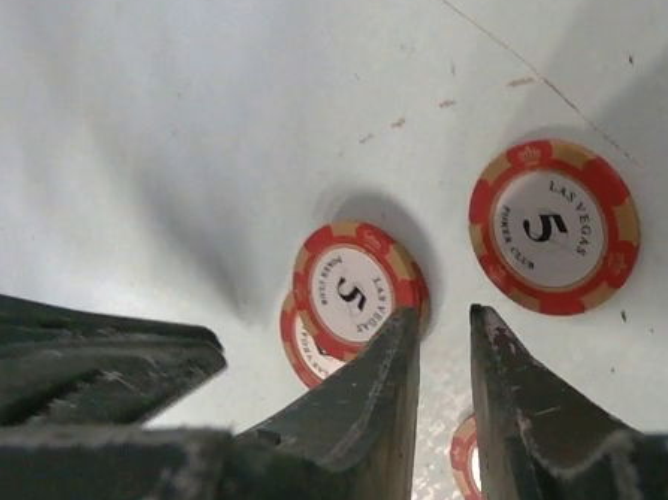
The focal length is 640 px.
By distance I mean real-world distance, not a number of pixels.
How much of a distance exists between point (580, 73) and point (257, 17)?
94 mm

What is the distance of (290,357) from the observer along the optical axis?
205 mm

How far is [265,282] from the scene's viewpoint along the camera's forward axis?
210 millimetres

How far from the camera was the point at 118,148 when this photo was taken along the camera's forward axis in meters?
0.244

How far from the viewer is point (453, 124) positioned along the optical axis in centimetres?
14.7

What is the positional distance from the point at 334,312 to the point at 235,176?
0.184ft

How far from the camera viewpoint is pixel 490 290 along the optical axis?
0.153m

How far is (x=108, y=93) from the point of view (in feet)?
0.780

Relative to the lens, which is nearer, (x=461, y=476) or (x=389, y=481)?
(x=389, y=481)

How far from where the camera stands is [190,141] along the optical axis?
21.5 centimetres

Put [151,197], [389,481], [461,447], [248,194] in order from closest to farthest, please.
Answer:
[389,481] < [461,447] < [248,194] < [151,197]

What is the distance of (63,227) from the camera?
28.7 centimetres

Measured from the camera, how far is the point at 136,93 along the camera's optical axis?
0.227 m

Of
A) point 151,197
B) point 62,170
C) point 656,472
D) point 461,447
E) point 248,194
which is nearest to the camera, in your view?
point 656,472

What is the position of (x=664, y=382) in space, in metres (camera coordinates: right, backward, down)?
(0.071, -0.128, 0.029)

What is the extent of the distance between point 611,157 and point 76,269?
0.767 ft

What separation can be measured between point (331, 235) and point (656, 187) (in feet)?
0.281

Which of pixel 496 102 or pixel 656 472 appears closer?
pixel 656 472

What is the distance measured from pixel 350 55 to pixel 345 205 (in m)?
0.039

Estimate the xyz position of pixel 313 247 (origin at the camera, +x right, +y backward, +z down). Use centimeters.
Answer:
(-0.5, -18.0, -0.1)

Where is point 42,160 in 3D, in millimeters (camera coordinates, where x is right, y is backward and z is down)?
(-116, -282, -36)

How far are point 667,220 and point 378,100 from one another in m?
0.075
